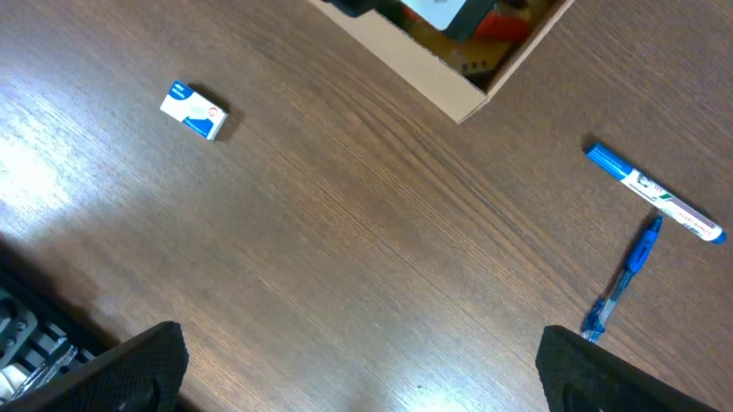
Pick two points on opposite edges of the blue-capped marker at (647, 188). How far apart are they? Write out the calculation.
True span ~ 14.0 cm
Edge pixels: (588, 148), (723, 241)
Span in the image = sqrt((723 - 588)**2 + (241 - 148)**2) = 164 px
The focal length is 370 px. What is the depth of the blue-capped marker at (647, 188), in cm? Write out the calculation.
Distance = focal length * true span / span in the image = 370 * 14.0 / 164 = 31.6 cm
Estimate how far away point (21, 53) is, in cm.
35.2
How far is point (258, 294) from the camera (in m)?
0.354
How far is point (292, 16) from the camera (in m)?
0.338
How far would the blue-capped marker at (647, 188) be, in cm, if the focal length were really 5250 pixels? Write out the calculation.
Distance = focal length * true span / span in the image = 5250 * 14.0 / 164 = 448.2 cm
